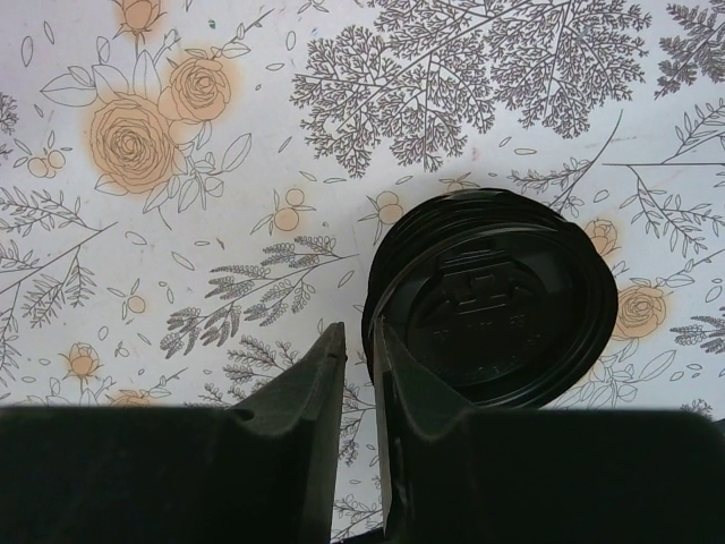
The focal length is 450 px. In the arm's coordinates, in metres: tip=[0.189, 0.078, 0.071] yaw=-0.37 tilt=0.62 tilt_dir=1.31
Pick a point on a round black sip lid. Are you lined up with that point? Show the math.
Round black sip lid: at (496, 291)
Going straight down, the gripper lands at: (371, 284)
Gap right in the image ~ 0.051 m
Gap up in the image ~ 0.008 m
Image right, in the arm's axes = (cos(yaw), sin(yaw)) = (cos(-0.37), sin(-0.37)) = (0.932, -0.362)
Image up, in the arm's axes = (-sin(yaw), cos(yaw)) = (0.362, 0.932)
Move = gap right * image right + gap up * image up = 0.051 * (0.932, -0.362) + 0.008 * (0.362, 0.932) = (0.050, -0.011) m
New position = tip + move = (0.189, 0.078) + (0.050, -0.011) = (0.239, 0.067) m
Distance to move = sqrt(0.050**2 + (-0.011)**2) = 0.051 m
Lined up (within 0.02 m)? 0.051 >= 0.02, so no
